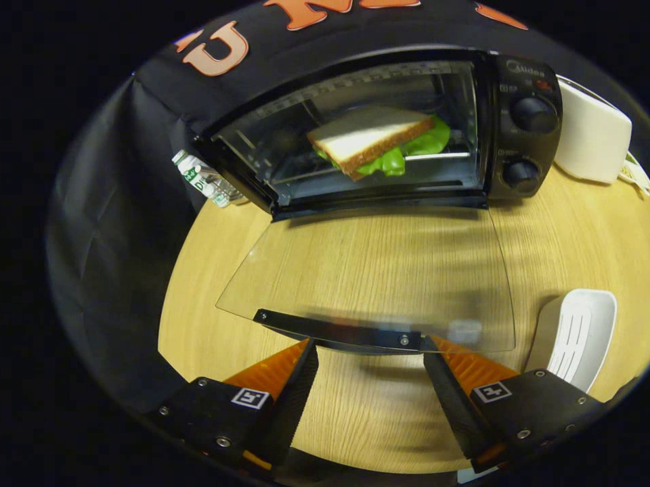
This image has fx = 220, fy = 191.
From the spot at x=212, y=204 to the handle bar located at x=338, y=331 it is 0.538 m.
Seen from the camera, the spot at x=212, y=204 lies at a depth of 0.538 m.
The camera's distance to the spot at x=321, y=235 comes out to 0.281 m.
The handle bar located at x=338, y=331 is at a depth of 0.145 m.
The camera is separated from the spot at x=448, y=402 by 0.066 m.
The camera sees the spot at x=282, y=320 at a depth of 0.170 m.
In the real scene, the spot at x=324, y=233 and the spot at x=282, y=320 are separated by 0.144 m, point to point.
